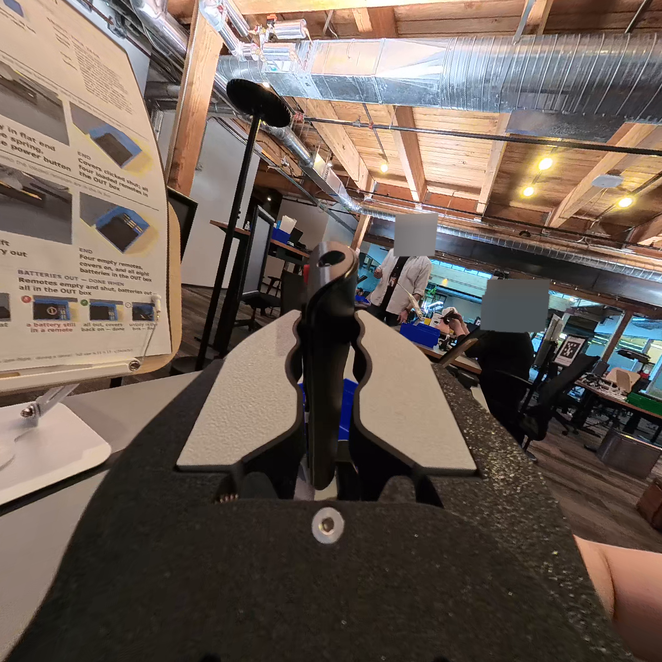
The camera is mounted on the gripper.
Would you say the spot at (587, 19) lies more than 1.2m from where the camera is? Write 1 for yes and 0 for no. 1
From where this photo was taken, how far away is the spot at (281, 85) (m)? Maybe 2.70m.
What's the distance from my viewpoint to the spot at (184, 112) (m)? I'd say 2.44m.
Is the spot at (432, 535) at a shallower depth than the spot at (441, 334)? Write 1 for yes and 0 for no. 1
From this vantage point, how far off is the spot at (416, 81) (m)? Around 2.10m.
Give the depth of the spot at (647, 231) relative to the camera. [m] I'd say 4.24m.
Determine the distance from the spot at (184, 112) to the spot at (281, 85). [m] Close to 0.97m.
